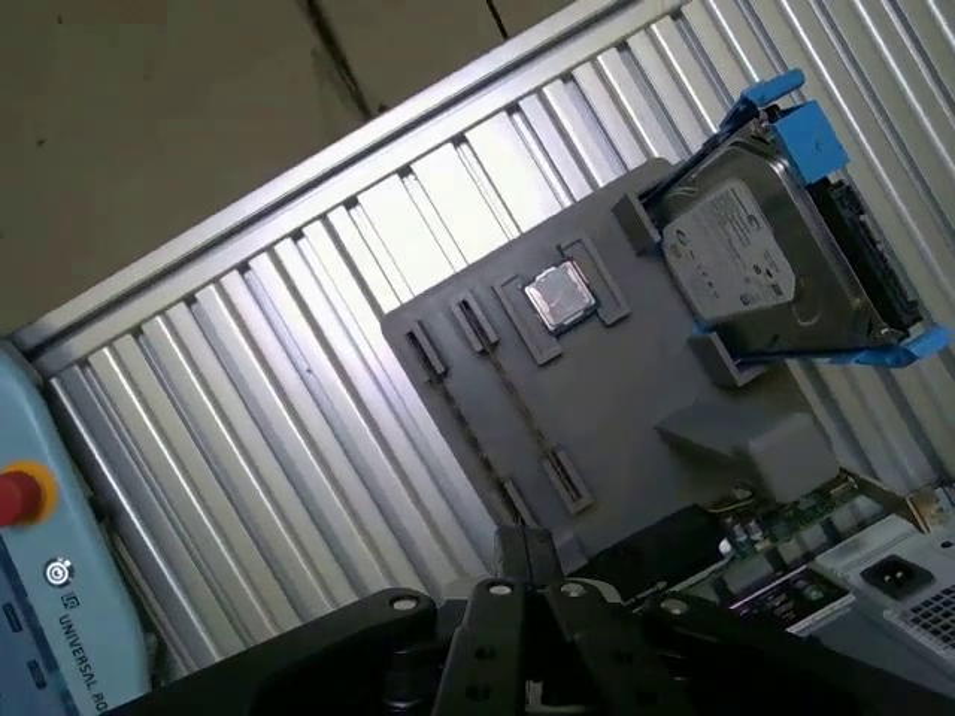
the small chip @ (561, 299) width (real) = 3 cm
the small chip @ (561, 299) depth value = 35 cm
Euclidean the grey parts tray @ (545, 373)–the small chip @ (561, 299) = 5 cm
